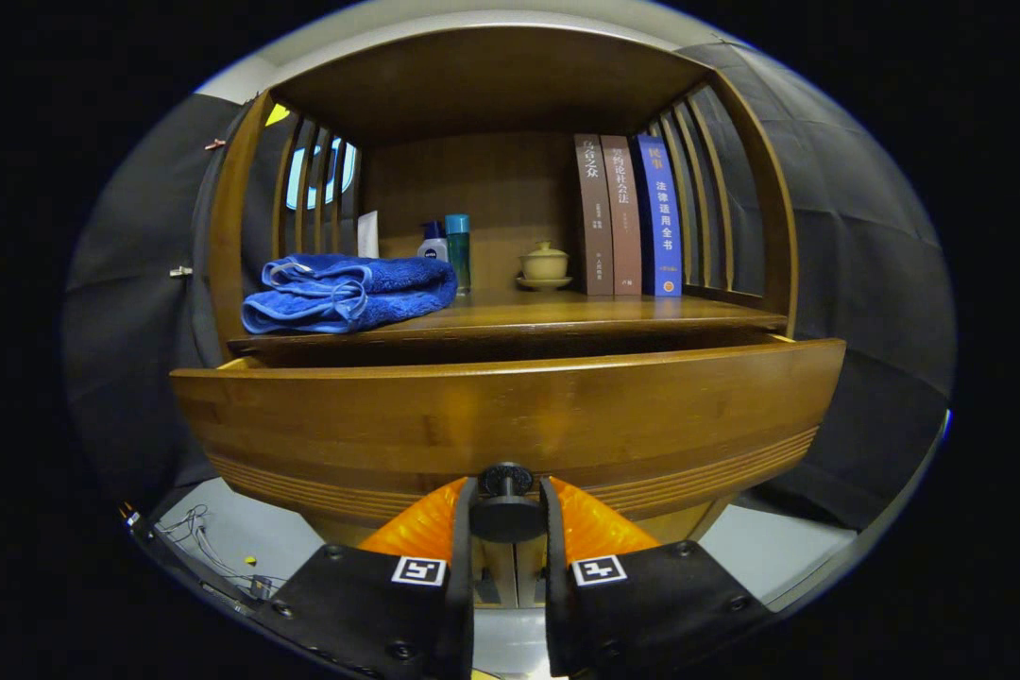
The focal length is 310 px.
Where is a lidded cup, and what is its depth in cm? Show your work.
Position in the image: (544, 263)
Edge pixels: (520, 265), (567, 265)
Apparent span = 567 - 520 = 47 px
Actual span ≈ 6.8 cm
Distance from the camera = focal length · actual span / apparent span = 310 · 6.8 / 47 = 44.9 cm
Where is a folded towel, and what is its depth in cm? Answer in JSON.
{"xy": [345, 293], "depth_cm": 21.7}
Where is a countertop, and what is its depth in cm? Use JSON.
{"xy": [562, 316], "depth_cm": 22.3}
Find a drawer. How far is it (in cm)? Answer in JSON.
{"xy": [505, 416], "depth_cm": 13.5}
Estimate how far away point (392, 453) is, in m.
0.137
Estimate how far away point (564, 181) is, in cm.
47.0
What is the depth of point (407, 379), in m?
0.129
